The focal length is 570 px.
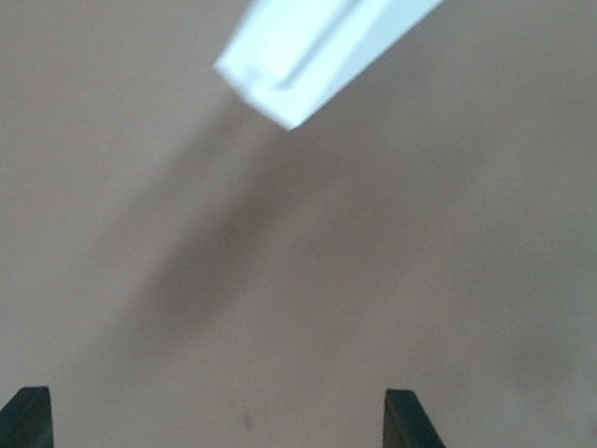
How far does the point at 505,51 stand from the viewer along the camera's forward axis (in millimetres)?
784

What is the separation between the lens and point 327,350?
2.216 ft

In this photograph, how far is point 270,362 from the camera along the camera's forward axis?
65.6cm

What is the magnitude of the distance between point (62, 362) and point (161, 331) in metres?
0.111

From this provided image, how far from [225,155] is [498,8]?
43.7 centimetres

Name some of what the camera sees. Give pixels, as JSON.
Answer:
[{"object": "cup", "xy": [334, 5]}]

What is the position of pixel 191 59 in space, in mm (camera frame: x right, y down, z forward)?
(-129, -200, 672)

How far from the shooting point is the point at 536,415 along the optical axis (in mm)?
735

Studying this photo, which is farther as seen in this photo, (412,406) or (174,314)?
(174,314)

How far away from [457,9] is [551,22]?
0.467 ft

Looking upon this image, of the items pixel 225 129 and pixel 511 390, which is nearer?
pixel 225 129

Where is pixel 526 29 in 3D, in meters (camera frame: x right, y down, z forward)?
(0.313, -0.268, 0.797)

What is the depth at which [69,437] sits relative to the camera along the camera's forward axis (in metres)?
0.592

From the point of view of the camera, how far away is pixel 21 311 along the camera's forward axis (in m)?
0.593

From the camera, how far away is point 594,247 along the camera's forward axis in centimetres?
78.5

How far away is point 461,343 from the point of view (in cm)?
72.0

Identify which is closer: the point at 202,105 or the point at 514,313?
the point at 202,105

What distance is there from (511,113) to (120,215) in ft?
1.728
